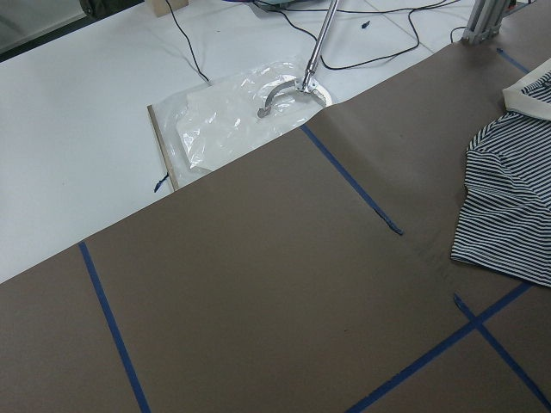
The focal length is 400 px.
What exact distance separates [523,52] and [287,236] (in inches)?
22.33

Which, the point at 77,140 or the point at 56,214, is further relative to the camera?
the point at 77,140

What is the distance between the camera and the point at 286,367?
19.58 inches

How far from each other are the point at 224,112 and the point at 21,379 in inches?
23.13

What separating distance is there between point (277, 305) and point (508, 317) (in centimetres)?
29.4

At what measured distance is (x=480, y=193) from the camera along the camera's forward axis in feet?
1.940

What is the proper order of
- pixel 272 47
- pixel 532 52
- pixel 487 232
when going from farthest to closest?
1. pixel 272 47
2. pixel 532 52
3. pixel 487 232

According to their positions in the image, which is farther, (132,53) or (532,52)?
(132,53)

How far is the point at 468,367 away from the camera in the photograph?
0.480 meters

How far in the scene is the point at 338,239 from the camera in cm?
57.7

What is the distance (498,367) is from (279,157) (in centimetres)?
42.2

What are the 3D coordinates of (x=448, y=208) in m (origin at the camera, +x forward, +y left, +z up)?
(0.589, -0.254, 0.000)

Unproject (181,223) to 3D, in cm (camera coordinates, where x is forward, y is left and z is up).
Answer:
(61.3, 14.5, -2.2)

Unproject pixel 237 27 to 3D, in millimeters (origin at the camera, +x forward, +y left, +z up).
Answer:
(1002, 97, 453)

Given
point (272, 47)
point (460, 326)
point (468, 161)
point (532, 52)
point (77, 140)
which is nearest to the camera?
point (460, 326)

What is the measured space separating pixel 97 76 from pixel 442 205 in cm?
81.9

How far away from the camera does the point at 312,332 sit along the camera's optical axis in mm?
516

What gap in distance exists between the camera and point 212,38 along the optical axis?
0.988 m

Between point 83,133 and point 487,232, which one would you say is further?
point 83,133

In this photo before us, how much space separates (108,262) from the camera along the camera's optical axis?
589 millimetres

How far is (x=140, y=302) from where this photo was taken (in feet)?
1.821

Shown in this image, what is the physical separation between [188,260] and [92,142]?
431 millimetres

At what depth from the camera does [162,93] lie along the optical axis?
2.972ft
